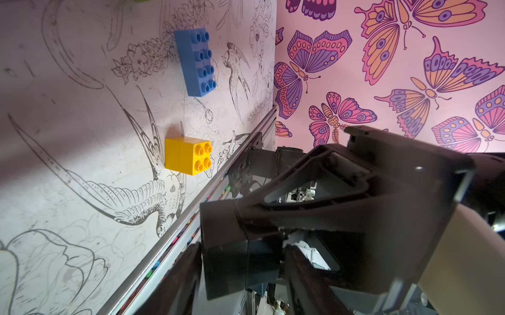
> Along the viewing direction, how far away is the long blue brick near (195, 61)?
0.190 m
> Can I get the width of the long blue brick near (195, 61)?
0.034 m
